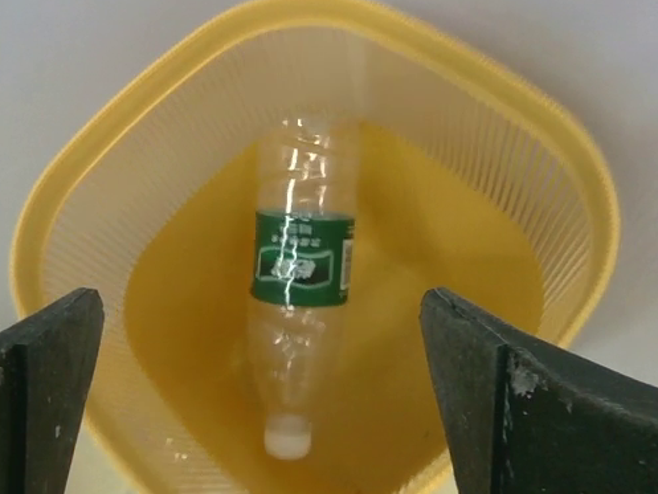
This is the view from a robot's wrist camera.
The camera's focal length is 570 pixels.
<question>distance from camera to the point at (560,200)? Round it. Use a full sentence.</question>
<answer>The camera's distance to the point at (560,200) comes out to 11 inches.</answer>
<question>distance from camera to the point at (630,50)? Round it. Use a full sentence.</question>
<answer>The camera's distance to the point at (630,50) comes out to 10 inches.</answer>
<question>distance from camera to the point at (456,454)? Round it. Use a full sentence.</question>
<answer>The camera's distance to the point at (456,454) comes out to 5 inches.</answer>
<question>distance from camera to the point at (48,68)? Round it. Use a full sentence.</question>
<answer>The camera's distance to the point at (48,68) comes out to 14 inches.</answer>
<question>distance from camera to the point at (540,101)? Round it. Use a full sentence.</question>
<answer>The camera's distance to the point at (540,101) comes out to 10 inches.</answer>
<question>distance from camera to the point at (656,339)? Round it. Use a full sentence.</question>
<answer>The camera's distance to the point at (656,339) comes out to 14 inches.</answer>
